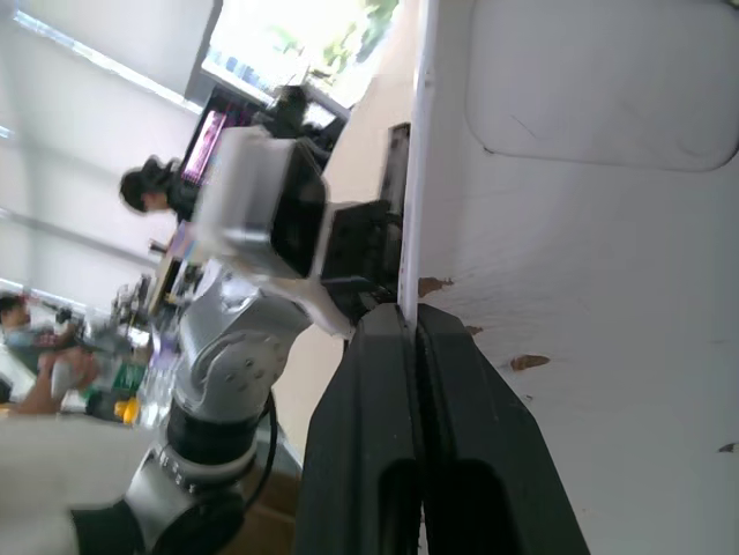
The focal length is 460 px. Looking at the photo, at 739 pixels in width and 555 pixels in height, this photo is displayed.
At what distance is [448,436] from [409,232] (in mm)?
43

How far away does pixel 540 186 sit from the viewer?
0.380 ft

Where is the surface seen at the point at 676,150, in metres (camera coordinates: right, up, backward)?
(0.087, 0.035, -0.126)

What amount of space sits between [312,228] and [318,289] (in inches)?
0.85

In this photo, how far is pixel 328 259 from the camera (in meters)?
0.157

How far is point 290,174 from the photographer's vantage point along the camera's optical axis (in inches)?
5.65

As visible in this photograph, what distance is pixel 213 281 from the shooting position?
24.7 cm

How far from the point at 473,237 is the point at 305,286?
6.8cm

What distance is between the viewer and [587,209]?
4.63 inches

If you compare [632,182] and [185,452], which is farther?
[185,452]

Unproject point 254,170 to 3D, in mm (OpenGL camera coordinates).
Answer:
(-34, 34, -143)

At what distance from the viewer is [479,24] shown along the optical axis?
4.79 inches

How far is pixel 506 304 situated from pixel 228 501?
9.59 inches

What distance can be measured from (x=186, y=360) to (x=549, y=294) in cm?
19.7

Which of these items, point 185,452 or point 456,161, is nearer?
point 456,161

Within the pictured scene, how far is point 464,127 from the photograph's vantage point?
0.387ft

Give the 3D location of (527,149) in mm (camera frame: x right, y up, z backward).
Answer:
(42, 33, -117)

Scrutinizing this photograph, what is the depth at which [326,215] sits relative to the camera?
6.56 inches

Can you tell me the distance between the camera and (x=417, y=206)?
9.0cm

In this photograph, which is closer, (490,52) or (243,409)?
(490,52)

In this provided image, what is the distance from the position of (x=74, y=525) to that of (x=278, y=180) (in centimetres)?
24.0
